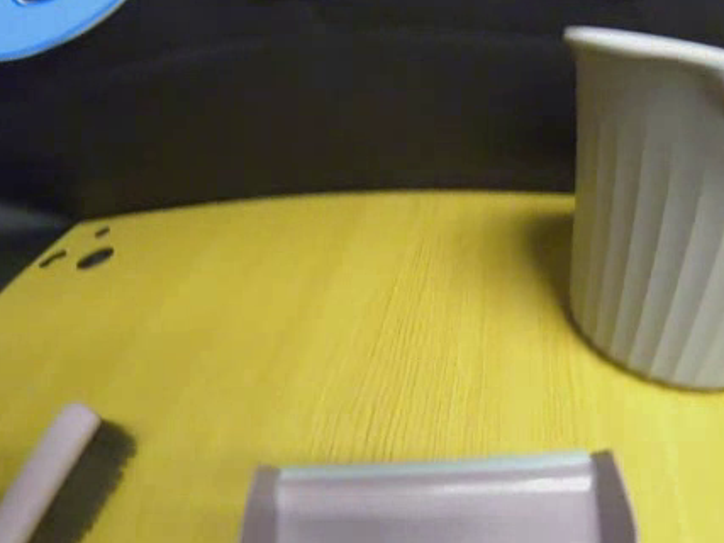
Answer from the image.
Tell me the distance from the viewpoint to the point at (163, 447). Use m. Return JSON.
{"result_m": 0.313}
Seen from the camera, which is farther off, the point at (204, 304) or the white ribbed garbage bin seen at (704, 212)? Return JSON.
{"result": "point at (204, 304)"}
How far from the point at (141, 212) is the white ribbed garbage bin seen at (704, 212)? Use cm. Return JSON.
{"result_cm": 63.6}
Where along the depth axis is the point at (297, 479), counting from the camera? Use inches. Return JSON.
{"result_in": 10.1}
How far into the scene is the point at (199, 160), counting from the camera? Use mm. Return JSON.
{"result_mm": 610}
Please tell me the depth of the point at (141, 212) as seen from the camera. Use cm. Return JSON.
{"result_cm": 68.0}
